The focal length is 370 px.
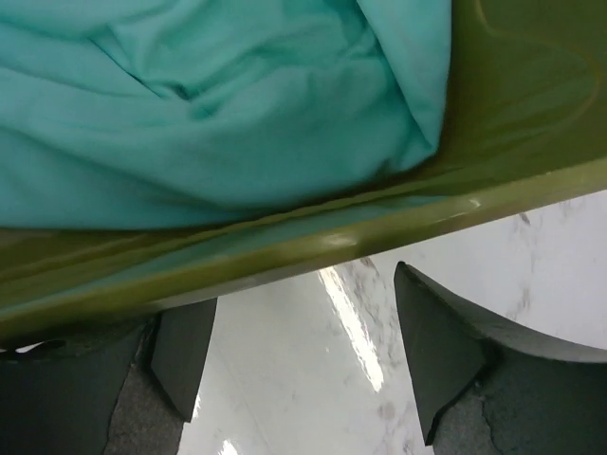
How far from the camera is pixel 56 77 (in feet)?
0.597

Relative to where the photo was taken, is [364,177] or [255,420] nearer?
[364,177]

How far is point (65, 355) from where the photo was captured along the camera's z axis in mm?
63

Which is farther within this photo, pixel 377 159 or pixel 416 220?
pixel 377 159

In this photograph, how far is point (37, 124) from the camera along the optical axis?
6.74 inches

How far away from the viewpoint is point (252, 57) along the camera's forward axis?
203 mm

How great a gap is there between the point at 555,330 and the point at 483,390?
0.263 m

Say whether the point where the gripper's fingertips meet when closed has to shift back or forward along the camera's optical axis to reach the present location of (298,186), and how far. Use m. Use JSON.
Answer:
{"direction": "forward", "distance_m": 0.049}

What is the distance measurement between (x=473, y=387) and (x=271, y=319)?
17.5cm

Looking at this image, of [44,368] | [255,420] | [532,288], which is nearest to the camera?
[44,368]

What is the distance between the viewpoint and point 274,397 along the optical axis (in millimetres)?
242

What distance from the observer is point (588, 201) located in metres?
0.289

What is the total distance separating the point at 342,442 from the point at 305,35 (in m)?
0.258

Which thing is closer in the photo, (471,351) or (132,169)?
(471,351)

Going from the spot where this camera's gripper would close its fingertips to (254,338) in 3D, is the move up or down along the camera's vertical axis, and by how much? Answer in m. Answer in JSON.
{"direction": "down", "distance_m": 0.052}

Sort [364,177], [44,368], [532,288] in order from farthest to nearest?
[532,288]
[364,177]
[44,368]

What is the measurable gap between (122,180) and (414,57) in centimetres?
16.6

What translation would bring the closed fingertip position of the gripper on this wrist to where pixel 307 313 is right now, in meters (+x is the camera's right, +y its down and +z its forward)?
(0.001, 0.037, 0.097)

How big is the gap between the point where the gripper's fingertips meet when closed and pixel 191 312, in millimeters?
49

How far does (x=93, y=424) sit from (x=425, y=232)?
0.080 meters

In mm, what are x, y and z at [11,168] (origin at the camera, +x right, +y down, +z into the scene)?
(-143, -29, 177)

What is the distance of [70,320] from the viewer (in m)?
0.084

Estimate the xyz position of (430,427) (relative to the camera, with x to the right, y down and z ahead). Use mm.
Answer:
(35, 58, 107)

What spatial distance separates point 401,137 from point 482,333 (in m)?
0.152

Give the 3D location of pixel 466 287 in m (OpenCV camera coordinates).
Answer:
(0.114, 0.042, 0.268)

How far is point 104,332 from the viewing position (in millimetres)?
83

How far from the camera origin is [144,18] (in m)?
0.186
